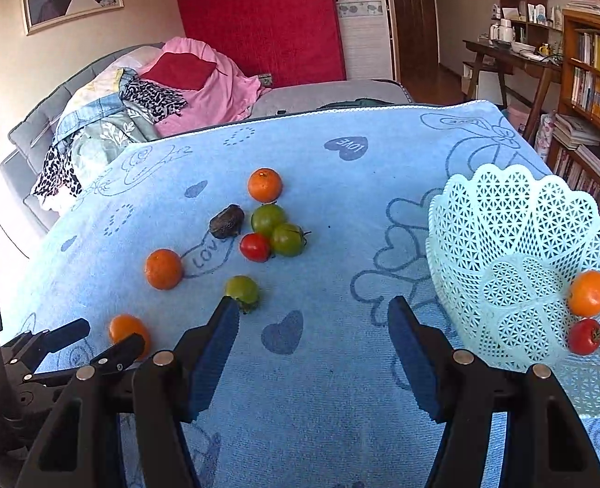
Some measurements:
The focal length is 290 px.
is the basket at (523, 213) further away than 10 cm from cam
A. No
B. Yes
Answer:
B. Yes
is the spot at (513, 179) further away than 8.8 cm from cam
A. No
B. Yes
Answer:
B. Yes
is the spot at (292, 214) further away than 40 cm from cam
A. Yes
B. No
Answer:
B. No
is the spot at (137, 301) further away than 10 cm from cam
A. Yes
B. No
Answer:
A. Yes
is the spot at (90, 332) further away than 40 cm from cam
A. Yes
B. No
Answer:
B. No
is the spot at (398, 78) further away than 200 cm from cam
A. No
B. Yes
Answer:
B. Yes
